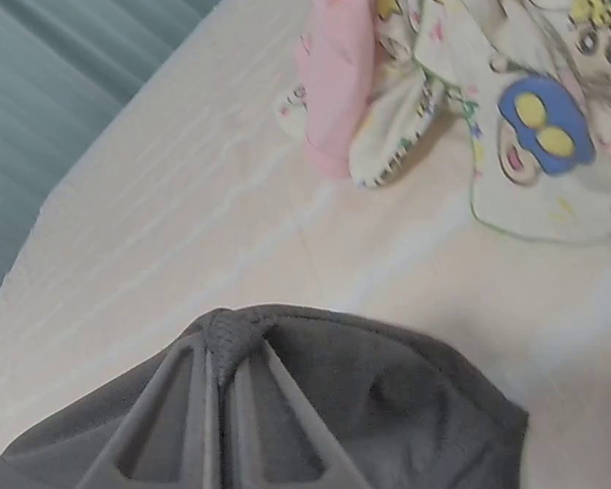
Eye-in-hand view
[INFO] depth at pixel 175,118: 58cm
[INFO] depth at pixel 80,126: 140cm
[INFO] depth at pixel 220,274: 29cm
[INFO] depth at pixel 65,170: 155cm
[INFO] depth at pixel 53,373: 40cm
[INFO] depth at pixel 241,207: 32cm
